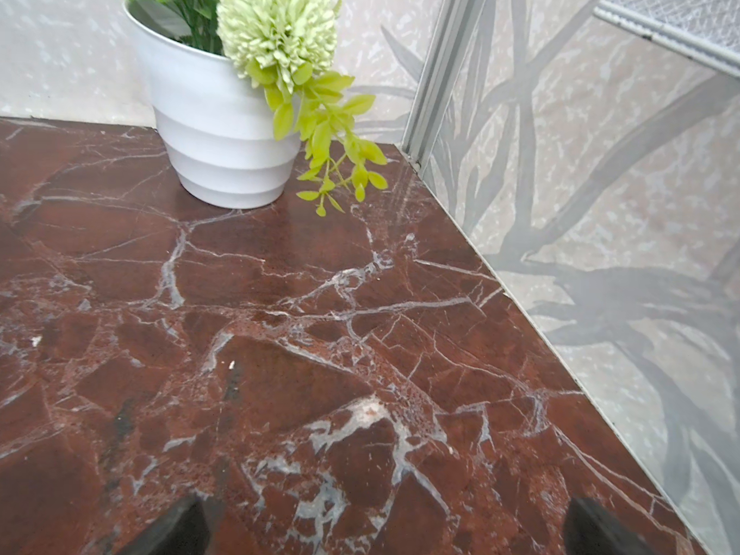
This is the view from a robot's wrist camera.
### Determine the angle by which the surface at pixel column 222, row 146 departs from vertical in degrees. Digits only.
11

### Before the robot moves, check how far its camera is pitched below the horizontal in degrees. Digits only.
41

